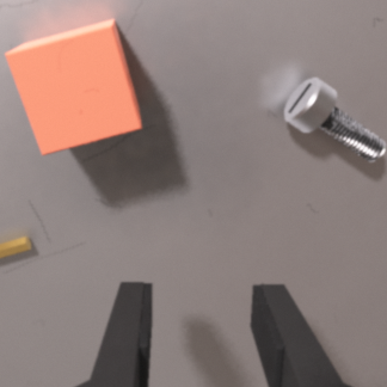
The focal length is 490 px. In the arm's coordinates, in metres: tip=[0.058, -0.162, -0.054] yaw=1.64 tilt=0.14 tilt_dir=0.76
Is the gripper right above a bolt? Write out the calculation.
Bolt: at (322, 112)
Spot straight below the gripper: (184, 237)
Error right in the picture ~ 0.035 m
Error up in the picture ~ 0.047 m
Picture right, in the arm's axes = (cos(yaw), sin(yaw)) = (cos(1.64), sin(1.64)) = (-0.069, 0.998)
Picture up, in the arm's axes = (-sin(yaw), cos(yaw)) = (-0.998, -0.069)
Move = error right * picture right + error up * picture up = 0.035 * (-0.069, 0.998) + 0.047 * (-0.998, -0.069) = (-0.049, 0.032) m
New position = tip + move = (0.058, -0.162) + (-0.049, 0.032) = (0.009, -0.130) m
Length of the move = sqrt((-0.049)**2 + 0.032**2) = 0.059 m
Lined up (within 0.02 m)? 0.059 >= 0.02, so no
